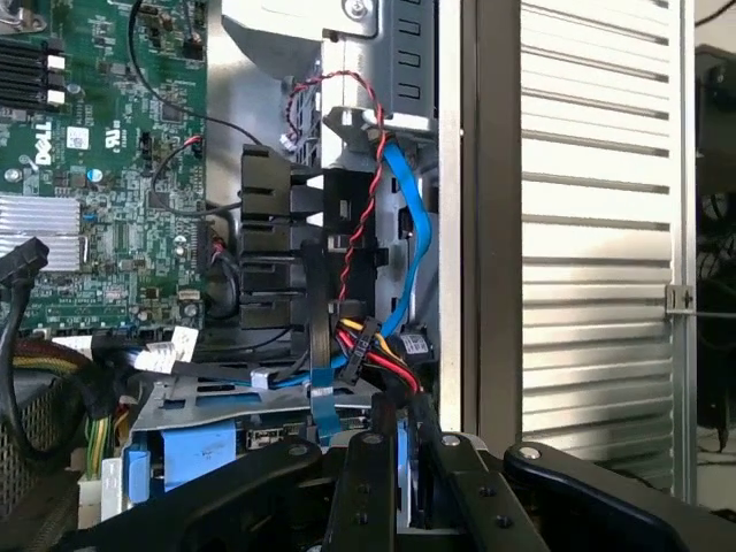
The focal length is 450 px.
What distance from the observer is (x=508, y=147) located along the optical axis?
8.09 inches

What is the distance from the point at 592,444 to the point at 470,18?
0.414 meters

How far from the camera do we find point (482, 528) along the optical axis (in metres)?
0.073

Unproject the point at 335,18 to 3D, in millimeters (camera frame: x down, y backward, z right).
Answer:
(-147, -252, -18)

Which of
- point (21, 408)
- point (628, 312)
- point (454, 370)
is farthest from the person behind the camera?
point (628, 312)

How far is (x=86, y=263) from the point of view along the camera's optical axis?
284mm

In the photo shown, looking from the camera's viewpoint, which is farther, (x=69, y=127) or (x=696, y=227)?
(x=696, y=227)

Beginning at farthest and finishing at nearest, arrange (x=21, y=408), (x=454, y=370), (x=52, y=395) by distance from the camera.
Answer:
1. (x=52, y=395)
2. (x=21, y=408)
3. (x=454, y=370)

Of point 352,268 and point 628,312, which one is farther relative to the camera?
point 628,312

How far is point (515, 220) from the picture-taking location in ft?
0.680

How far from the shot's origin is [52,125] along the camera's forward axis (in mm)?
278

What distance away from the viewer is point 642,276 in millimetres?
468

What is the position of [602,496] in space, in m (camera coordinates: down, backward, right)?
(0.042, -0.088, 0.046)

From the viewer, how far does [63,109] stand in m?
0.280

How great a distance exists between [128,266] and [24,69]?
0.426ft

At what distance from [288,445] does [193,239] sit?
0.762 ft

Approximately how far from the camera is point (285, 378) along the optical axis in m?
0.238

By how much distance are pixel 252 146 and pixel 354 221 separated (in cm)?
6.8

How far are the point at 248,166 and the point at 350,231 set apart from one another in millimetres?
65

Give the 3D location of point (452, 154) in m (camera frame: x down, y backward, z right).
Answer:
(-0.055, -0.197, 0.037)

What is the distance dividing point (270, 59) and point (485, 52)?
0.132 m

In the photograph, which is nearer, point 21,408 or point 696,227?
point 21,408

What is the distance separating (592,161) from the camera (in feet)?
1.452
